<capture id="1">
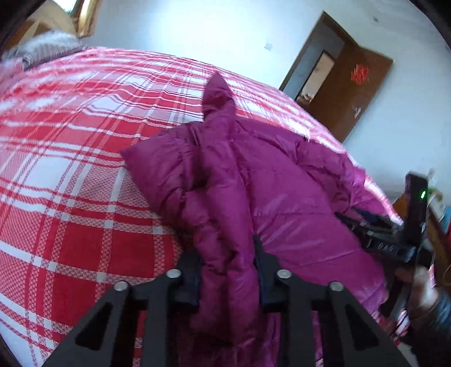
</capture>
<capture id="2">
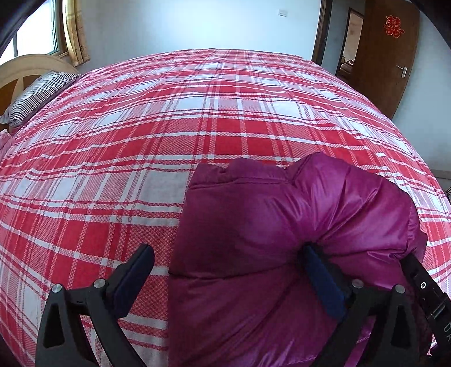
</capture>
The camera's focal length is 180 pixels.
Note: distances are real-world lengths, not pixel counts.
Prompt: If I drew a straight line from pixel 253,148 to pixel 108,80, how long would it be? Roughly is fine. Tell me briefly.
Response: 672 mm

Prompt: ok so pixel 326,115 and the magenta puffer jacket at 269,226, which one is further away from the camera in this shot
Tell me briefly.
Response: Pixel 326,115 is further away.

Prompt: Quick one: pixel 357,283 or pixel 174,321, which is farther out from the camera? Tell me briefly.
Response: Pixel 174,321, it's more distant.

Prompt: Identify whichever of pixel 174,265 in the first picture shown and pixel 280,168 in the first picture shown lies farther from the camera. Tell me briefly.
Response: Pixel 280,168 in the first picture shown is more distant.

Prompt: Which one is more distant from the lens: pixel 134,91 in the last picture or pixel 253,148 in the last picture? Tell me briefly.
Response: Pixel 134,91 in the last picture is further away.

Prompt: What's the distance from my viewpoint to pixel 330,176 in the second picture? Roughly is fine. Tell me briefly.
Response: 103 mm.

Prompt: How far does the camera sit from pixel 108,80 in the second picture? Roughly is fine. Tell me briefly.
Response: Roughly 495 mm.

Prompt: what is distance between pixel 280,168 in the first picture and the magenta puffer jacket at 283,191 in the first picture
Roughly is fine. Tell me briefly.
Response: I'd say 32 mm.

